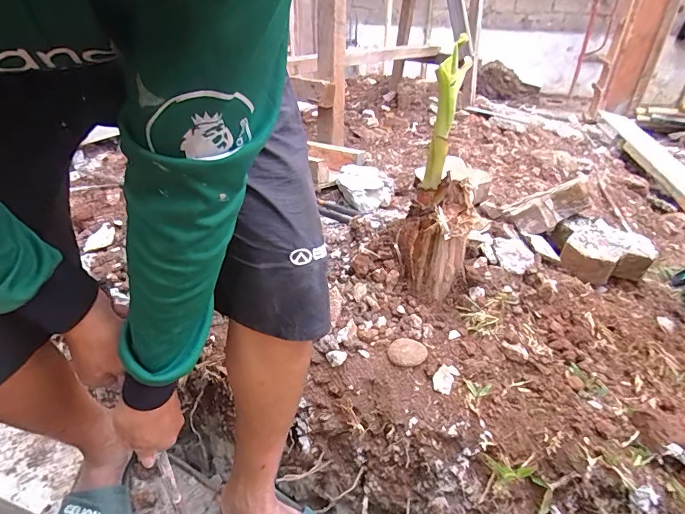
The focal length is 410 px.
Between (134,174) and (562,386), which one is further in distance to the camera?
(562,386)

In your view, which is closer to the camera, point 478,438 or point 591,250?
point 478,438

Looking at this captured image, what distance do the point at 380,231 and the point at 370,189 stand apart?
0.20 metres

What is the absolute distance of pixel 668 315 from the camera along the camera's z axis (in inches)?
32.11

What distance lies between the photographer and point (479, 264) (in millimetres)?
757

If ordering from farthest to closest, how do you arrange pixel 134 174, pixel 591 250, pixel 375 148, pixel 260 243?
1. pixel 375 148
2. pixel 591 250
3. pixel 260 243
4. pixel 134 174

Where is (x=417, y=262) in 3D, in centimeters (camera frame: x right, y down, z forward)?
(13.5, 1.1, 73.0)

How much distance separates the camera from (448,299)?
74.4 centimetres

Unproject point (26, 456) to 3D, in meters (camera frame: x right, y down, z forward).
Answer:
(-0.594, 0.375, 0.762)

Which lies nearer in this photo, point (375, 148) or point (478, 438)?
point (478, 438)

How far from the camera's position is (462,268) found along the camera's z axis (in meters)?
0.73

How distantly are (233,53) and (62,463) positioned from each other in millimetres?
857

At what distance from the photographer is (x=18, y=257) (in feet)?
1.15

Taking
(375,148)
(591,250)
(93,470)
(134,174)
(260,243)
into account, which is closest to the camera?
(134,174)

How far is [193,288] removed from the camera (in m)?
0.34

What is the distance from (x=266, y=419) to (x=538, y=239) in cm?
65.5

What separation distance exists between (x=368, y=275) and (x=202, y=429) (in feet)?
1.49

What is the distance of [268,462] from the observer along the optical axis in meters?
0.56

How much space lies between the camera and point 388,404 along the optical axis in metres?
0.64

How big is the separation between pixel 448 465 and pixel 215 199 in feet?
1.75

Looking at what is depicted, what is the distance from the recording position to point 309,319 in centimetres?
43.2

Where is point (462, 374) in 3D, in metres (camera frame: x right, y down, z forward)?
(0.192, 0.188, 0.648)

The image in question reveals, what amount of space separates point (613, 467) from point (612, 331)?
0.24 metres
